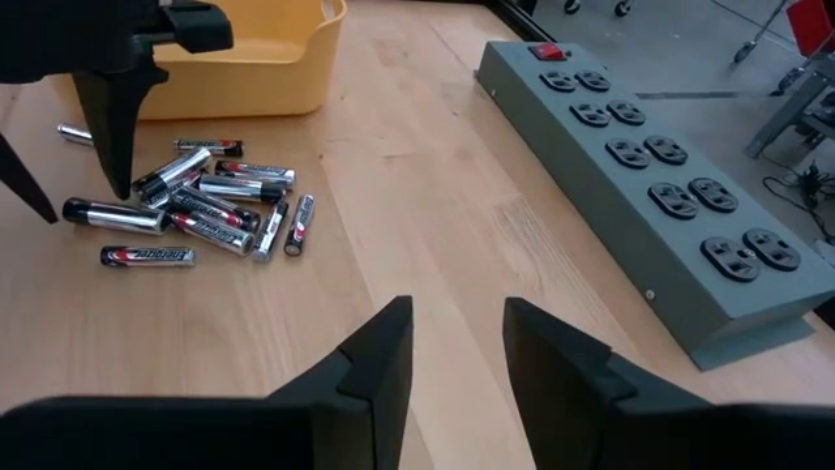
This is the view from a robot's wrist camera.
[request] If the image gets a direction arrow showing which way the gripper must move to reach the slim dark battery located at (x=222, y=148), does it point right or left? Answer in JSON.
[reply] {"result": "left"}
[request] Should someone behind the camera, looking the same way, grab the slim dark battery located at (x=222, y=148) with their right or left hand to avoid reaching across their body? Answer in JSON.
[reply] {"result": "left"}
